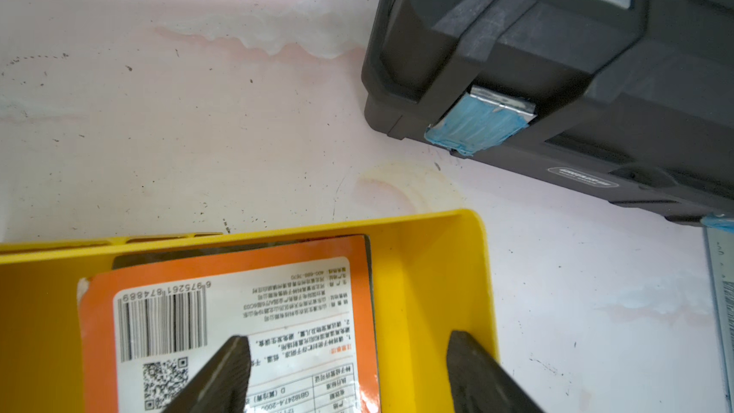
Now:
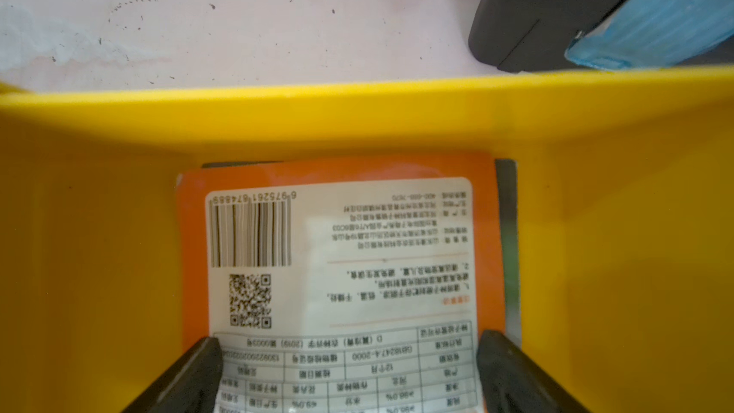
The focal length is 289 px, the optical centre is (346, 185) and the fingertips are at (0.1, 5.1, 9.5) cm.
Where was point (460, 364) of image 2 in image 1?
[345, 397]
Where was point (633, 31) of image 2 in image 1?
[458, 128]
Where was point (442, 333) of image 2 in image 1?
[331, 376]
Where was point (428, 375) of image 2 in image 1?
[321, 410]
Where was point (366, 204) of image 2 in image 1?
[271, 284]
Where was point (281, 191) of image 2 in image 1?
[196, 282]
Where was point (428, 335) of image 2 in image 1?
[321, 379]
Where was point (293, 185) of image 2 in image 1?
[207, 276]
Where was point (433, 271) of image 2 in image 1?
[323, 329]
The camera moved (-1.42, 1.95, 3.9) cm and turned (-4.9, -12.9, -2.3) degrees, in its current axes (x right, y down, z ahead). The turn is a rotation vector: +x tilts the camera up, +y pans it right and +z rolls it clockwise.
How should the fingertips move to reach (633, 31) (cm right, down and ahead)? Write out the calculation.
In image 1: (458, 128)
Lens distortion: small
Without the rotation = (458, 128) rotated by (4.9, 12.9, 2.3) degrees = (548, 99)
Parallax in x = 548 − 633 = -85 px
Pixels from centre = 548 − 346 = 202 px
Depth = (focal length × move right − pixels from centre × move ahead) ÷ parallax = (289 × (-1.42) − 202 × 3.9) ÷ (-85) = (-410.38 − 787.8) ÷ (-85) = -1198.18 ÷ (-85) = 14.1 cm
Right of the camera ≈ 14.1 cm
Down from the camera ≈ -7.0 cm
Offset = (right, down, depth) − fingertips = (14.1, -7.0, 14.1) − (0.1, 5.1, 9.5) = (14.0, -12.1, 4.6) cm
Between the fingers? no
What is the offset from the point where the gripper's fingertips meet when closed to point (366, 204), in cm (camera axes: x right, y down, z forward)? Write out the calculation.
In image 1: (271, 284)
Lens distortion: small, but non-square pixels can throw off triangulation
Depth ≈ 9.6 cm
Right of the camera = (x − centre x) × depth ÷ focal length = (366 − 346) × 9.6 ÷ 289 = 0.7 cm
Down from the camera = (y − centre y) × depth ÷ focal length = (204 − 185) × 9.6 ÷ 289 = 0.6 cm
Offset = (right, down, depth) − fingertips = (0.7, 0.6, 9.6) − (0.1, 5.1, 9.5) = (0.6, -4.5, 0.1) cm
Between the fingers? no
